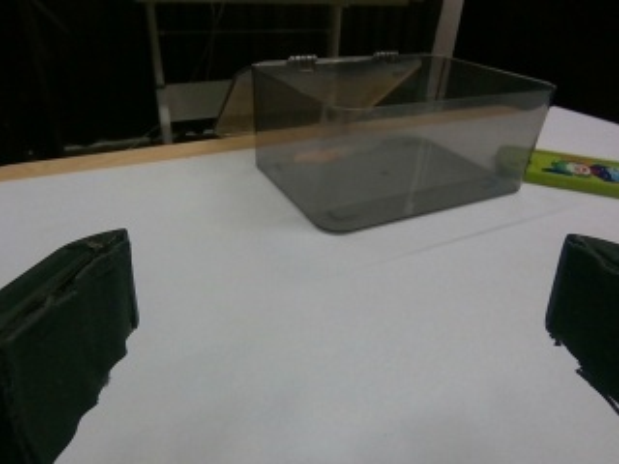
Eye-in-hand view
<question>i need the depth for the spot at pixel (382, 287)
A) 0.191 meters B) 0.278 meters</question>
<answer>B</answer>
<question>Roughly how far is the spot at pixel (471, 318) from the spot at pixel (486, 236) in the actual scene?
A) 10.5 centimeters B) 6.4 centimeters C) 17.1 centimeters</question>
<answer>A</answer>
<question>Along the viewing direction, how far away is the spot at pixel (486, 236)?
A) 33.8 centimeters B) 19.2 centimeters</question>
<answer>A</answer>
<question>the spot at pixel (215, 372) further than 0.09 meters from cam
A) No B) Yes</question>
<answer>B</answer>
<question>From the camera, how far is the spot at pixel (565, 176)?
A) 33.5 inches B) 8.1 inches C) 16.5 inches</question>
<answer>C</answer>
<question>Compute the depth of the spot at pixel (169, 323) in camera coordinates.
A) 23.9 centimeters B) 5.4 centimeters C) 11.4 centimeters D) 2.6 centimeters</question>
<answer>A</answer>
